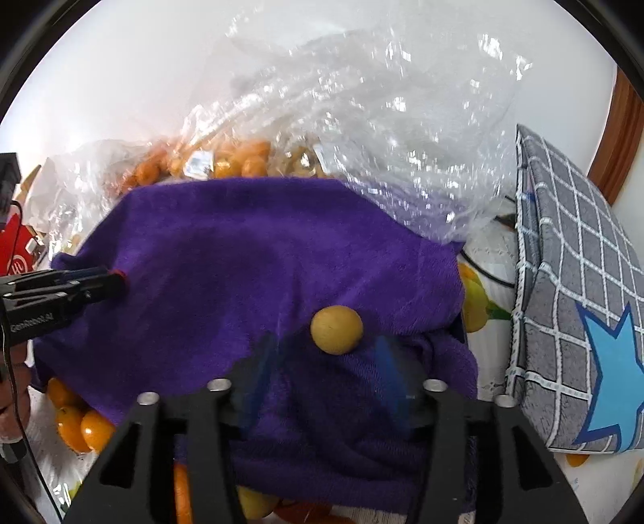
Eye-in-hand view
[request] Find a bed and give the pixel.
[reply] Bed not visible
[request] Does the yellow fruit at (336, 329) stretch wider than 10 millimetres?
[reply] Yep
